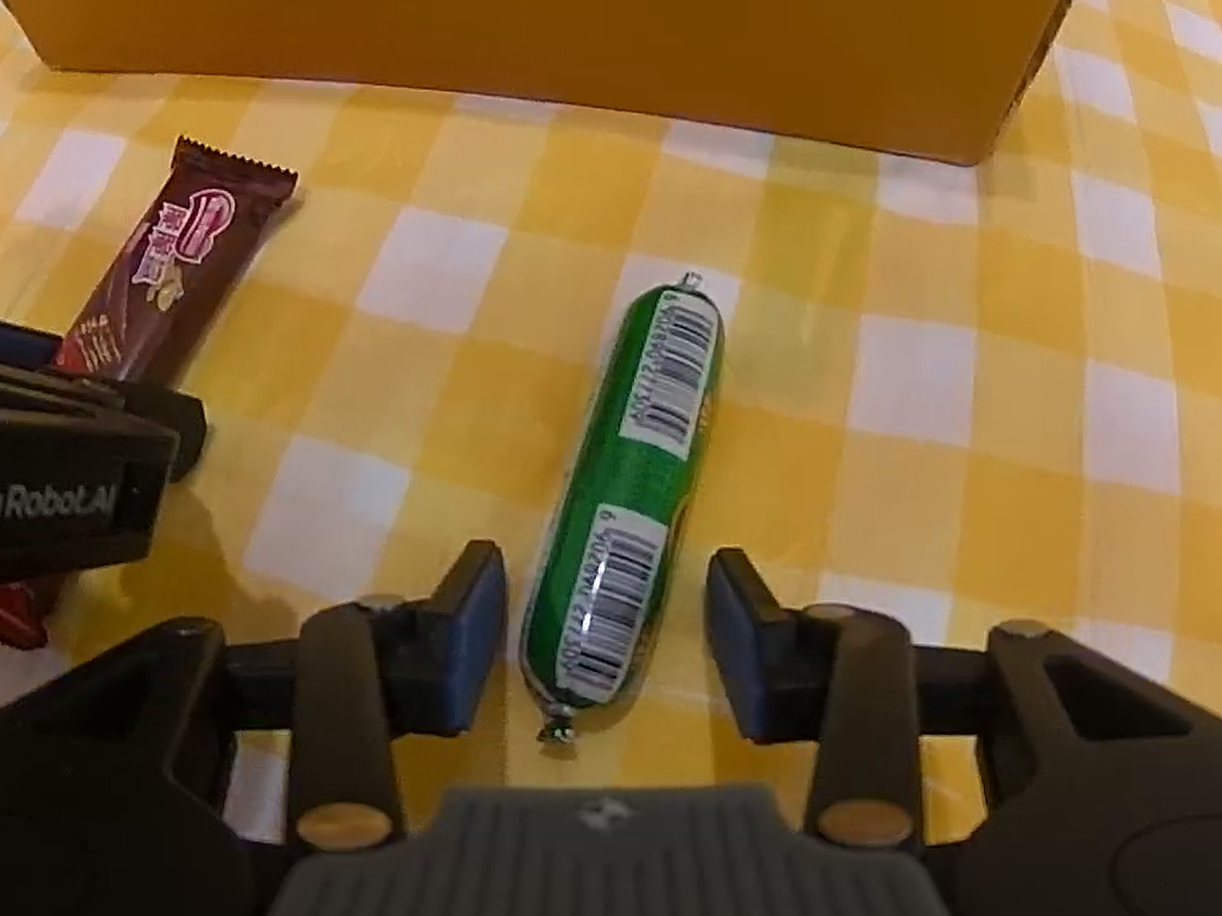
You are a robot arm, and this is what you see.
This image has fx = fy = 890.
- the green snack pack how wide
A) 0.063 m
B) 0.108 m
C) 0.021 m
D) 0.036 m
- C
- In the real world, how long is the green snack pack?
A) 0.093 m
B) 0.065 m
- A
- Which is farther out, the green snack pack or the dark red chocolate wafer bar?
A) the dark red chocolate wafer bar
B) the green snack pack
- A
